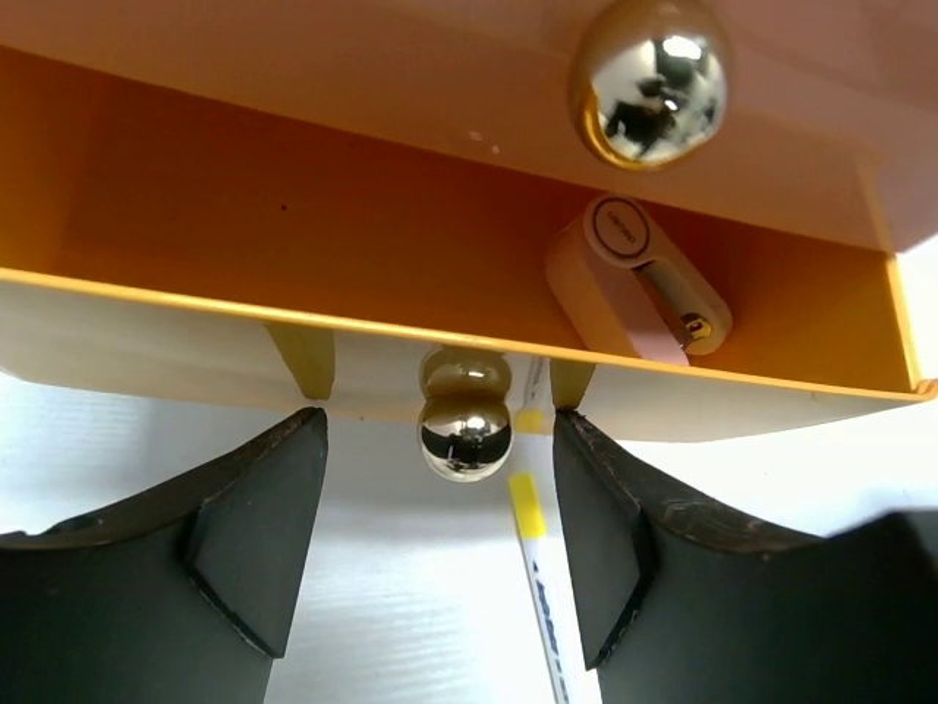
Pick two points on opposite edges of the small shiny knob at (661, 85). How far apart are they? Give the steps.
True size ≈ 2.2 cm
Edges: (570, 85), (726, 85)
Apparent size = 726 - 570 = 156 px
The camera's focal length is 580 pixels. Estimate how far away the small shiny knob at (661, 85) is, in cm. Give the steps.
Distance = focal length * true size / apparent size = 580 * 2.2 / 156 = 8.2 cm
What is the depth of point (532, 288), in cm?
19.6
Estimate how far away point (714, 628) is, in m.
0.06
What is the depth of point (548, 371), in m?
0.13
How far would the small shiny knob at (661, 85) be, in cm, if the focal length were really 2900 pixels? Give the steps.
Distance = focal length * true size / apparent size = 2900 * 2.2 / 156 = 40.9 cm
